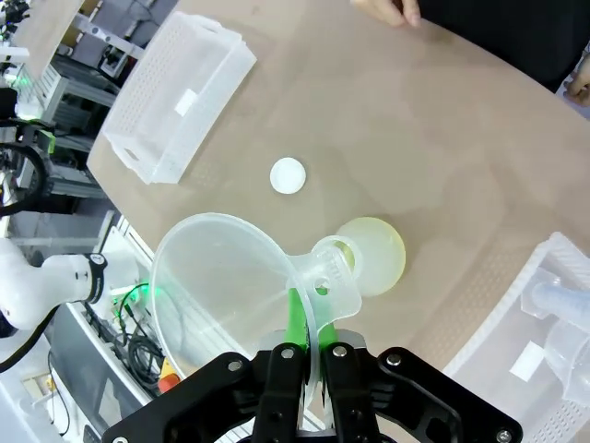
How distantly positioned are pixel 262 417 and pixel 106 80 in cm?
218.9

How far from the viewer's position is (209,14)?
0.589m

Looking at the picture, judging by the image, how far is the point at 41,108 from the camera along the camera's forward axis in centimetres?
120.0

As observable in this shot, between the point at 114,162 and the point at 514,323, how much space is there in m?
0.813

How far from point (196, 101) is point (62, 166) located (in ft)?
6.041

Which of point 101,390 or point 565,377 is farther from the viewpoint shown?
point 101,390

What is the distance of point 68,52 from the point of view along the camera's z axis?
2481mm

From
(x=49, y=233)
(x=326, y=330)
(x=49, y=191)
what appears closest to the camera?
(x=326, y=330)

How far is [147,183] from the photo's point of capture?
517 mm

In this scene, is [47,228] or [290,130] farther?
[47,228]

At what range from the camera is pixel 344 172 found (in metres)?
0.465

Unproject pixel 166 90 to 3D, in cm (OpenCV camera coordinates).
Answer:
(-27.0, -28.1, 61.6)

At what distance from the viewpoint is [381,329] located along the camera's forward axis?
1.416ft

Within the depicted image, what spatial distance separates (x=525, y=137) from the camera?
367 millimetres

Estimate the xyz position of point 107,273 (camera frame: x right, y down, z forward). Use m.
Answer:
(-0.451, 0.111, 0.701)

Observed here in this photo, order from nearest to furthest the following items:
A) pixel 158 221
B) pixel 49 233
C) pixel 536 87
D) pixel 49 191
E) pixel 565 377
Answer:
pixel 565 377
pixel 536 87
pixel 158 221
pixel 49 191
pixel 49 233

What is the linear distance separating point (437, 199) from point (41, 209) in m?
2.491

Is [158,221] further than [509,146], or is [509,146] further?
[158,221]

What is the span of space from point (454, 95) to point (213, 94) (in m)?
0.375

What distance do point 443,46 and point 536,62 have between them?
5.81 inches

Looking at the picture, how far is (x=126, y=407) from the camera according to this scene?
0.734 m

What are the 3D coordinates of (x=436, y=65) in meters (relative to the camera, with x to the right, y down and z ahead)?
(0.203, -0.235, 0.417)

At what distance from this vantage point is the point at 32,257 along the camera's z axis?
2.417m
